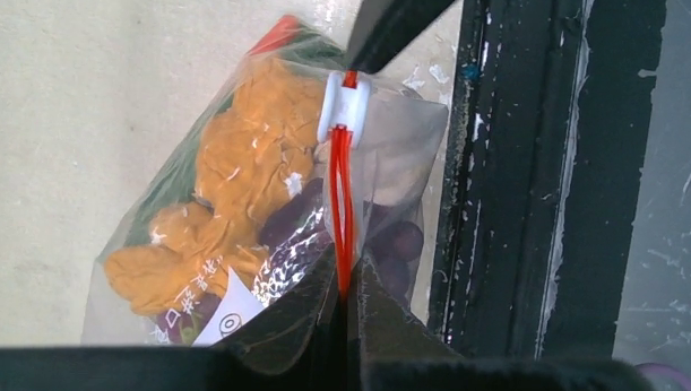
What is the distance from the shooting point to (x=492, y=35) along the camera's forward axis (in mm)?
302

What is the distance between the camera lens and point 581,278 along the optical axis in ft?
1.02

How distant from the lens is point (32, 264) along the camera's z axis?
0.33 m

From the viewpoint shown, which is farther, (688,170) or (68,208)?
(68,208)

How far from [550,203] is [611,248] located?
49mm

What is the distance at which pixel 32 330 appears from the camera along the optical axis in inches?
13.33

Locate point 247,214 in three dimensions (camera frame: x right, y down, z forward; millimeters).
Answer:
(-39, 7, 199)

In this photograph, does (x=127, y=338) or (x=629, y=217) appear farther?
(x=127, y=338)

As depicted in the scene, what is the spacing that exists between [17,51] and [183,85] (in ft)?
0.36

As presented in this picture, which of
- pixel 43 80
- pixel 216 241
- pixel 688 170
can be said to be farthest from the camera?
pixel 43 80

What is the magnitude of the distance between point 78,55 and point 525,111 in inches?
11.38

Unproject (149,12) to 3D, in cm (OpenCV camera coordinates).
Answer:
(-12.4, -11.7, 31.3)

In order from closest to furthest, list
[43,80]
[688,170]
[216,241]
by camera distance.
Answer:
1. [216,241]
2. [688,170]
3. [43,80]

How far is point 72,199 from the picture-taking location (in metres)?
0.33

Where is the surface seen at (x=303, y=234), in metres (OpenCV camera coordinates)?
(-0.016, 0.015, 0.189)

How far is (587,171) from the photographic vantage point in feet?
0.99

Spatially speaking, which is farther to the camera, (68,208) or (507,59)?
(68,208)

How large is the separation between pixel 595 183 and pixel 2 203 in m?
0.39

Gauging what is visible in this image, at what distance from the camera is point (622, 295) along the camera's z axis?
1.016 feet

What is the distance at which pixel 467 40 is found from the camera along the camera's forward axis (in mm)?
305

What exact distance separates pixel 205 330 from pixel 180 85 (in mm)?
182

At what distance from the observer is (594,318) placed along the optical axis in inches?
12.30
